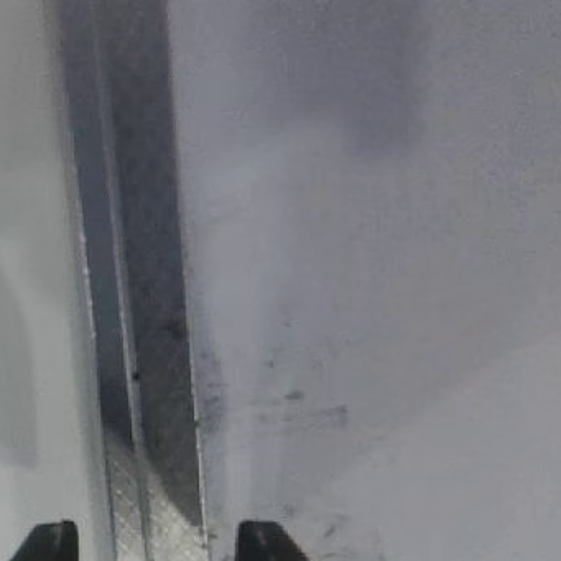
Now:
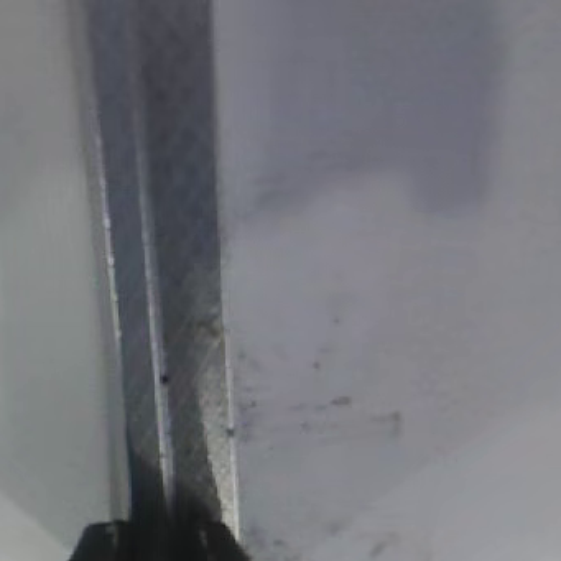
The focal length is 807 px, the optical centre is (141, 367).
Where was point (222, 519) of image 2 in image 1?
[191, 503]
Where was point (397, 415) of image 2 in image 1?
[343, 408]
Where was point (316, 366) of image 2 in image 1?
[270, 364]
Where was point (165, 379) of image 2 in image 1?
[136, 376]
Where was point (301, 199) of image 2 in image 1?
[253, 219]
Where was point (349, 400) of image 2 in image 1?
[300, 395]
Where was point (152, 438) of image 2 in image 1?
[125, 429]
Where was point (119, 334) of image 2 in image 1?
[95, 337]
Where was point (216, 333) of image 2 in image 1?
[181, 336]
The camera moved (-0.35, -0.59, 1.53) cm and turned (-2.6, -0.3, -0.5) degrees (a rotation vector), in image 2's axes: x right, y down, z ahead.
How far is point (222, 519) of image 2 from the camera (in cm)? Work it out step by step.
Same point in image 1: (191, 503)
Lens distortion: small
Corrected for the turn = (191, 503) rotated by (2.6, 0.3, 0.5) degrees = (194, 466)
Disparity in y = 466 - 519 = -53 px
Pixels from centre = 466 - 367 = 99 px
Depth = (focal length * move down - pixels from centre * move ahead) / disparity = (807 * (-0.59) - 99 * 1.53) / (-53) = (-476.13 - 151.47) / (-53) = -627.6 / (-53) = 11.8 cm
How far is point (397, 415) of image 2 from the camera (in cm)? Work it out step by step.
Same point in image 1: (343, 408)
Lens distortion: small
Corrected for the turn = (343, 408) rotated by (2.6, 0.3, 0.5) degrees = (347, 373)
Disparity in x = 347 - 397 = -50 px
Pixels from centre = 347 - 141 = 206 px
Depth = (focal length * move right - pixels from centre * move ahead) / disparity = (807 * (-0.35) - 206 * 1.53) / (-50) = (-282.45 - 315.18) / (-50) = -597.63 / (-50) = 12.0 cm
